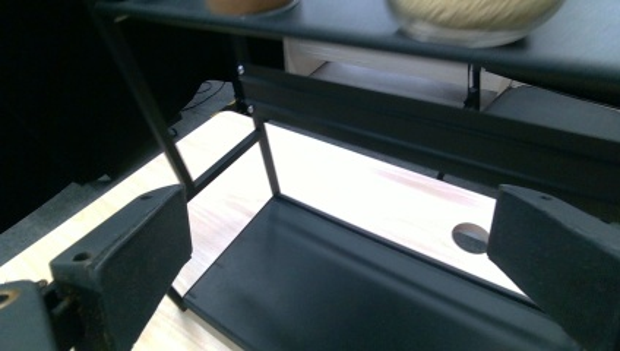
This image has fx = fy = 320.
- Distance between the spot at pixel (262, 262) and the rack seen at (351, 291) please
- 12.5 cm.
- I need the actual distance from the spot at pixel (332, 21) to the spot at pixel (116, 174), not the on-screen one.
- 158.8 cm.
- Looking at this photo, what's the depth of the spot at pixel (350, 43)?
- 15.7 cm.
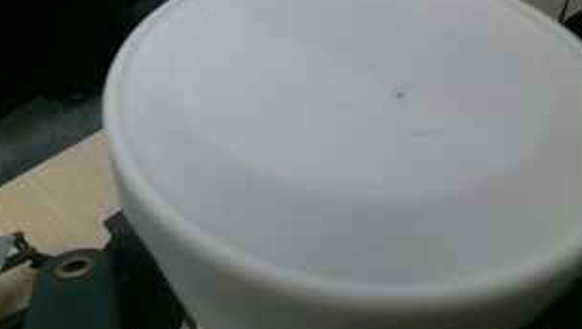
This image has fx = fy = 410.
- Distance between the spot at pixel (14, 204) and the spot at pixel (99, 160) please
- 12.8 cm.
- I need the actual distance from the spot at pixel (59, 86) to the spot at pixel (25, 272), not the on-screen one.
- 110.2 cm.
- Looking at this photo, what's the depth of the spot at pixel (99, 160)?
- 63.4 cm.
